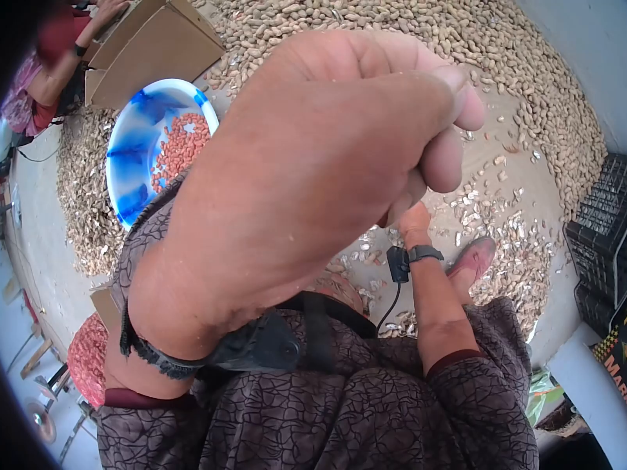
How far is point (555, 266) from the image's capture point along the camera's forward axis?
0.482 meters

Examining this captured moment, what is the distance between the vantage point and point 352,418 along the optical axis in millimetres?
167

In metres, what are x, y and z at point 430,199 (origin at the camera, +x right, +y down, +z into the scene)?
(0.271, -0.085, 0.513)

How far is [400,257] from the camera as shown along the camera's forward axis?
1.346 ft

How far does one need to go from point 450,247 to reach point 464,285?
11.1cm

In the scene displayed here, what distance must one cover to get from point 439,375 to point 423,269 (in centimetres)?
18.5

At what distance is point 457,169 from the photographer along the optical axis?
6.3 cm

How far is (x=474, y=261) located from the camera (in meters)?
0.473

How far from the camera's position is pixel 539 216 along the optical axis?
0.460 meters

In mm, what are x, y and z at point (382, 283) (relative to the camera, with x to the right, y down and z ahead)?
(170, 121, 574)

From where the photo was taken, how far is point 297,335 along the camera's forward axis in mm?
312

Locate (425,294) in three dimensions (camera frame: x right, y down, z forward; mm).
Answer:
(169, 91, 329)

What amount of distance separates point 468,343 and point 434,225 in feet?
1.124

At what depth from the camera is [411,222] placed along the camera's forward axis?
42.3 centimetres

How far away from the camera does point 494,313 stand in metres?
0.323
